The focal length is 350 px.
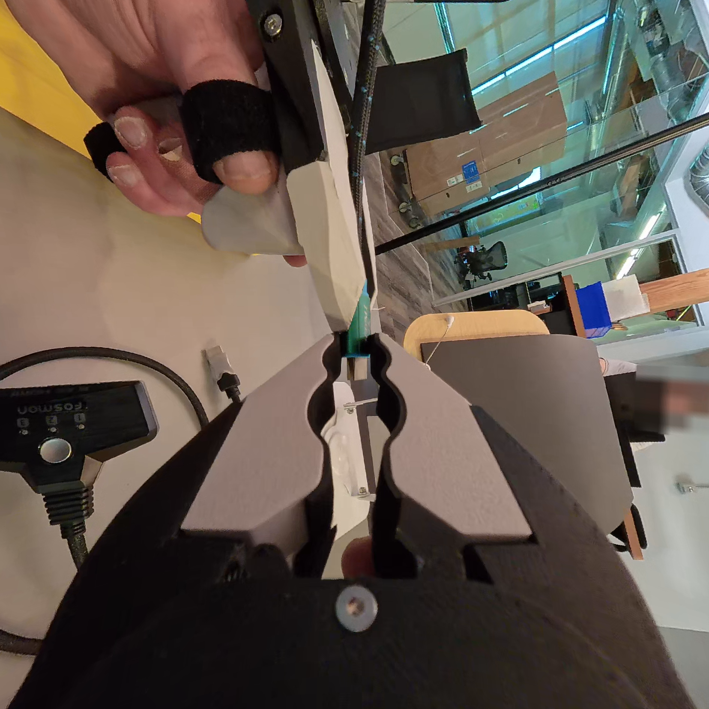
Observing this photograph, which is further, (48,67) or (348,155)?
(48,67)

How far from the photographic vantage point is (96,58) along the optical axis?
14.5cm

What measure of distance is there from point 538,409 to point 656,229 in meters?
4.751

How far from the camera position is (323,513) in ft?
0.241

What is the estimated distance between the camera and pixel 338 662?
4.2cm

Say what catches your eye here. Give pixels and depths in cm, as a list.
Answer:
- switch (49, 432): 19.5 cm

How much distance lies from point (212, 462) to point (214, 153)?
0.102 metres

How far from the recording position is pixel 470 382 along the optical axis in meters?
0.445

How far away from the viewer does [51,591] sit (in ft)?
0.692

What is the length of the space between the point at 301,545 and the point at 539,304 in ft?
9.785

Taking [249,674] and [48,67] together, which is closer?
[249,674]

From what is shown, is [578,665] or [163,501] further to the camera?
[163,501]

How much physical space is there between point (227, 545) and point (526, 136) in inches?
163.51

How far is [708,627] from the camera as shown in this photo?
3.229 meters

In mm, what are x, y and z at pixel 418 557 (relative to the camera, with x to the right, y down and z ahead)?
(14, 43, 70)

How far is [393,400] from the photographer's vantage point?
0.325 feet

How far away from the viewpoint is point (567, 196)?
473.4 cm

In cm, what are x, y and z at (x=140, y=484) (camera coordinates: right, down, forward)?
(-17.1, 10.6, 27.2)
